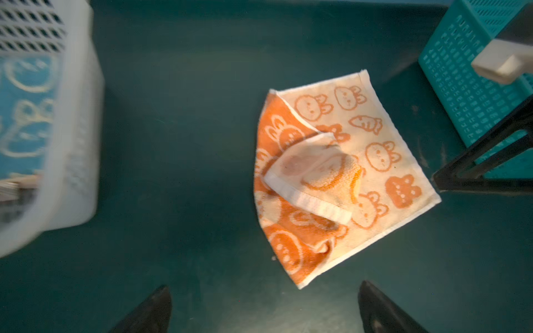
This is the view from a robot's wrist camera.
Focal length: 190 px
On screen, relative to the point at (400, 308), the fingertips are higher.
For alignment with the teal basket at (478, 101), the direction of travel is right.
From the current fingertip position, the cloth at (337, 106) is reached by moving 12.5 centimetres right, 4.1 centimetres up and 25.7 centimetres forward.
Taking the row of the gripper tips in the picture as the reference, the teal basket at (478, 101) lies above it.
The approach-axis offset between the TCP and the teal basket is 25.1 centimetres.
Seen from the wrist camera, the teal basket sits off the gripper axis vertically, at 5.1 centimetres up.
